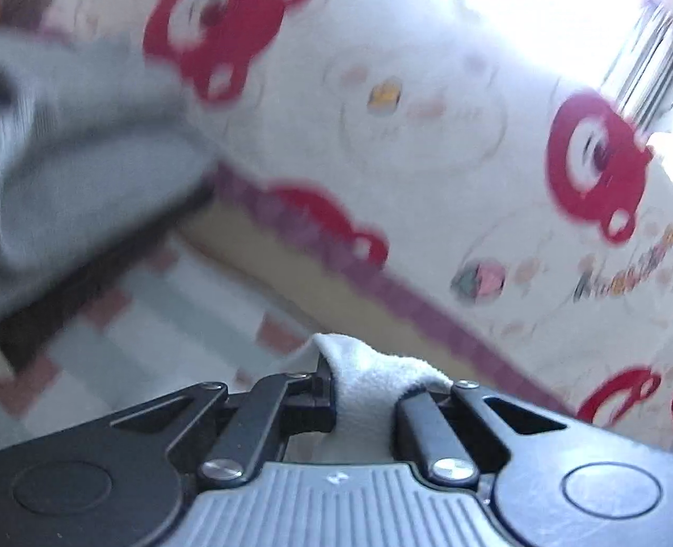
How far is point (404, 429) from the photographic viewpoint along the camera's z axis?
86 mm

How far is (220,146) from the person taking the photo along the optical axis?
52.4 centimetres

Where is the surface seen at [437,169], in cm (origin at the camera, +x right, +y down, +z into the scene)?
(14.0, -14.4, 51.5)

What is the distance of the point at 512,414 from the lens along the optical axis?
0.276ft

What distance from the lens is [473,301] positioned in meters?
0.569

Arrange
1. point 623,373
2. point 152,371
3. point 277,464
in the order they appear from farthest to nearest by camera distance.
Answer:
point 623,373 → point 152,371 → point 277,464

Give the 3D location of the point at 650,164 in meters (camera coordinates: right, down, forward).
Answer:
(0.532, -0.184, 0.482)

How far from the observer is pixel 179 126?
1.111ft

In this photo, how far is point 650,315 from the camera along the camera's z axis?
1.786ft

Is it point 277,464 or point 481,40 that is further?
point 481,40

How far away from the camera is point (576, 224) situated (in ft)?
1.705

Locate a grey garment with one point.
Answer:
[15,149]

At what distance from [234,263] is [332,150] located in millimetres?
223

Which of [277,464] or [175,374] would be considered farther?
[175,374]

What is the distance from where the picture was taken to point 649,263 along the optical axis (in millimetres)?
523

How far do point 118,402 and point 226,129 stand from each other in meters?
0.392

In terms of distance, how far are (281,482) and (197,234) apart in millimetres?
557

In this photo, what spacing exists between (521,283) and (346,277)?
0.270 metres
